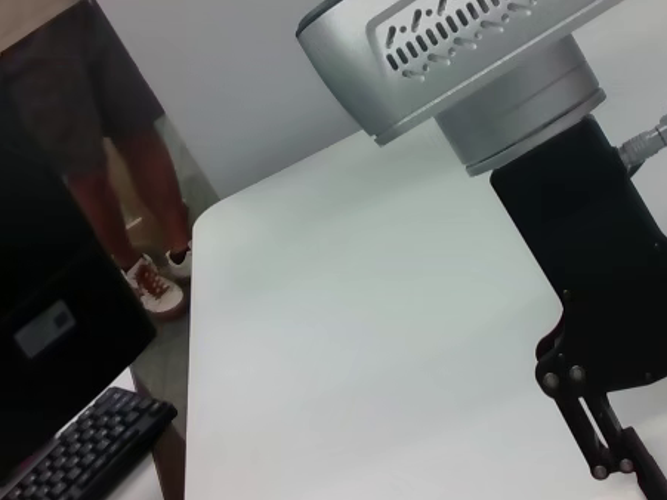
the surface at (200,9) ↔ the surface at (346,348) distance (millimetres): 350
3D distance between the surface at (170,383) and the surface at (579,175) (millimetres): 1699
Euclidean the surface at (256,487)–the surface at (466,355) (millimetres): 127
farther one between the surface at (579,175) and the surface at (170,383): surface at (170,383)
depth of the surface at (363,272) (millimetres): 579
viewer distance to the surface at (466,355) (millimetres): 470
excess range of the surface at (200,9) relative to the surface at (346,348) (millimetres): 212
